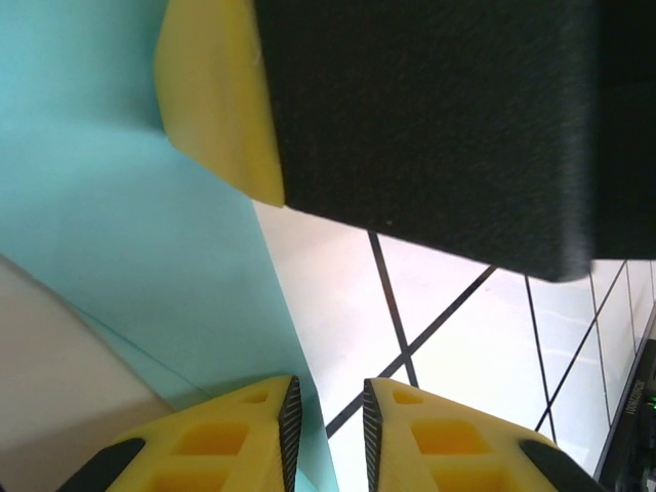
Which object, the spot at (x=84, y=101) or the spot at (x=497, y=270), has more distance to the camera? spot at (x=497, y=270)
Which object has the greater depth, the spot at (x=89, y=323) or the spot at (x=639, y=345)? spot at (x=639, y=345)
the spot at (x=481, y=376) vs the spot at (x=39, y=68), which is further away spot at (x=481, y=376)
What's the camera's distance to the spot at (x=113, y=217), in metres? 0.07
